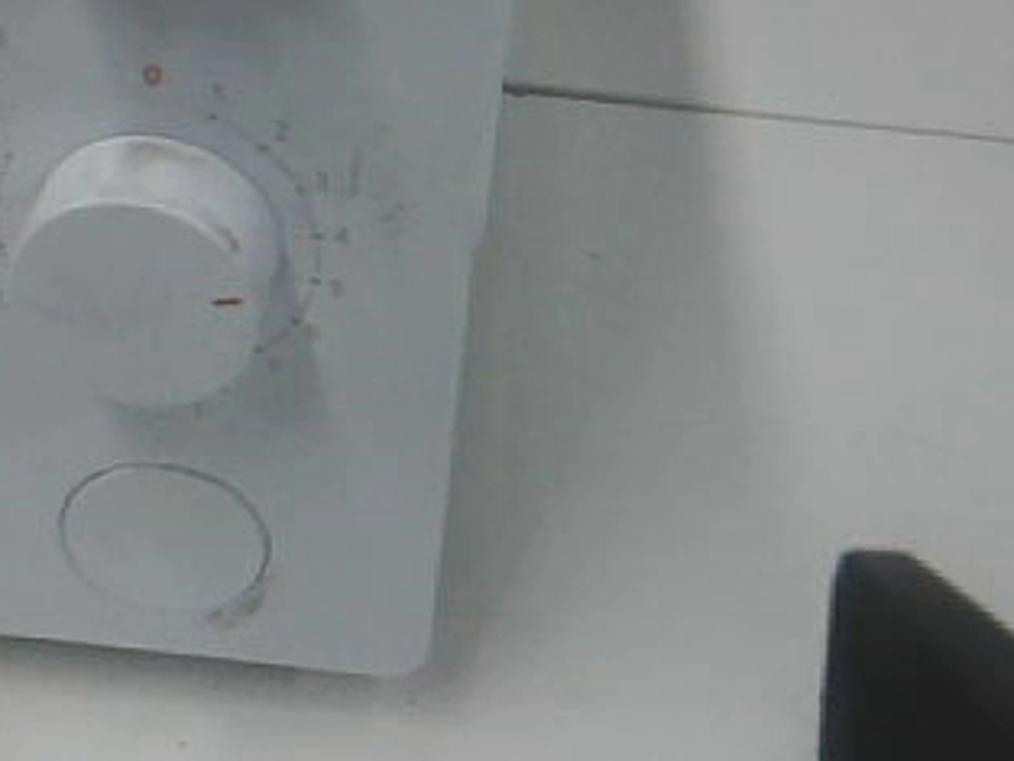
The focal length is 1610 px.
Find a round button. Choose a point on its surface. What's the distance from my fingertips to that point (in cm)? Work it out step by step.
Where the fingertips would meet: pixel (401, 657), depth ≈ 12.0 cm
Round button: pixel (163, 539), depth ≈ 27.8 cm
Forward = object depth - fingertip depth = 27.8 - 12.0 = 15.8 cm
Right of the fingertips ≈ -4.1 cm
Down from the fingertips ≈ 2.1 cm
Total distance = sqrt(forward^2 + right^2 + down^2) = sqrt(15.8^2 + (-4.1)^2 + 2.1^2) = 16.5 cm
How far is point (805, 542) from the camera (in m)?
0.358
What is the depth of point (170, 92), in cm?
22.9
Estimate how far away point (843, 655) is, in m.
0.117
